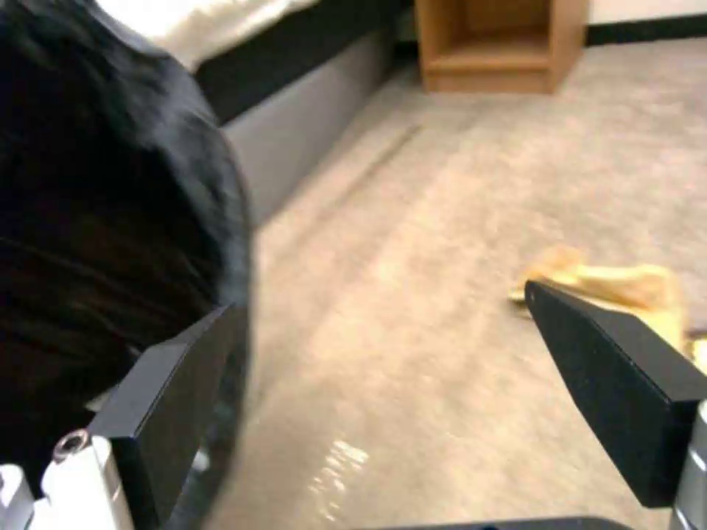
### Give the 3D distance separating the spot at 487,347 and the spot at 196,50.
Somewhere around 63.4 cm.

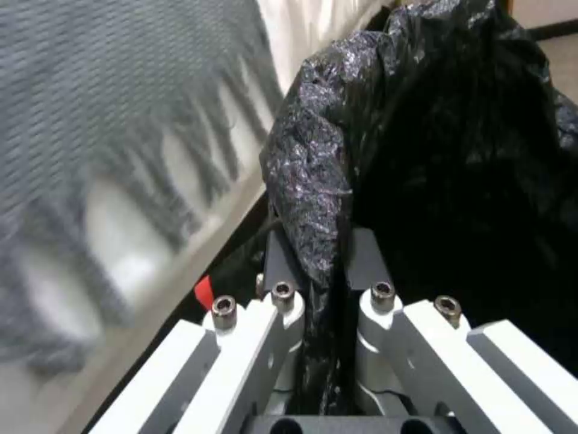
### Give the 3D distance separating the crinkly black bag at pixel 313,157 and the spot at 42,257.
Somewhere around 20.2 cm.

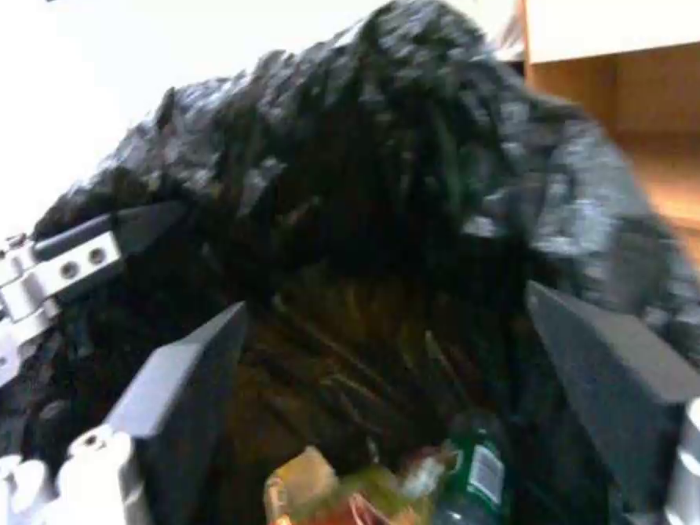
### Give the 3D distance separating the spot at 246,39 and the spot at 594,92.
Somewhere around 77.9 cm.

